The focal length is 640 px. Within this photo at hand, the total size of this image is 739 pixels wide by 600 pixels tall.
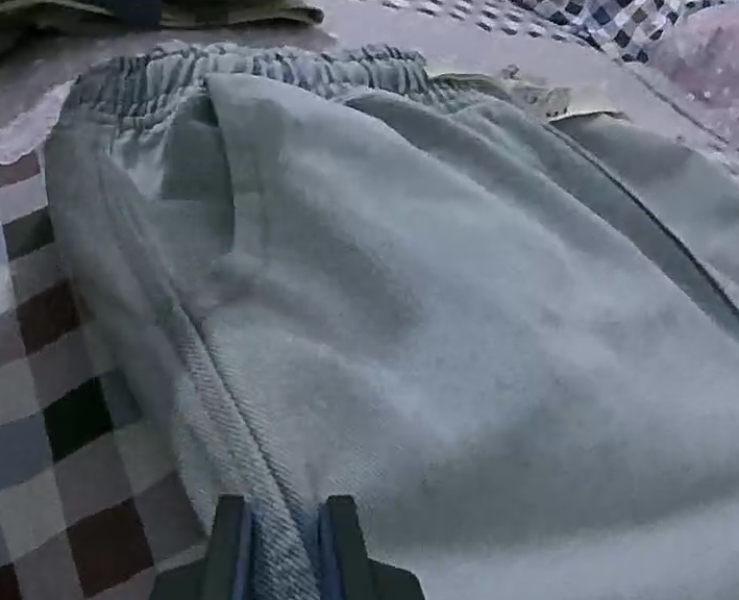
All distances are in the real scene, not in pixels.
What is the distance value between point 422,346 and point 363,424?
0.103 ft

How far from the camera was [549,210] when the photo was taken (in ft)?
0.803

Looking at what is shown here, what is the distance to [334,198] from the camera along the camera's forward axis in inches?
7.77

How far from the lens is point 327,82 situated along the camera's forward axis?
272mm

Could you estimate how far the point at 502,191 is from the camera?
0.811 ft

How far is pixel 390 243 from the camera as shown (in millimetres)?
192

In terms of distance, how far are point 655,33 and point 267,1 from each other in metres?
0.691

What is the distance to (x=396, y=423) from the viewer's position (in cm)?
15.6

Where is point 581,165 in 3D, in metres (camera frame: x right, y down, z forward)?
(0.099, -0.063, 0.284)

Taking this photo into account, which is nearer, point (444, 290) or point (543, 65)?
point (444, 290)

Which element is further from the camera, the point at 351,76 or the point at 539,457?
the point at 351,76

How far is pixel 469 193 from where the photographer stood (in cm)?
23.4

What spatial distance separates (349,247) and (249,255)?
1.15 inches

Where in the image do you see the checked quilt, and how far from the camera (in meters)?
(24, 419), 0.190 meters

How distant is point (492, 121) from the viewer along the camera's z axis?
0.932 feet

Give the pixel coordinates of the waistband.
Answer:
(253, 68)

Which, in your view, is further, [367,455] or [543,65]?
[543,65]

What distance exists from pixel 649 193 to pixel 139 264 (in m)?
0.313

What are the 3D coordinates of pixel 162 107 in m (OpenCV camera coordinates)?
(-0.078, -0.076, 0.233)
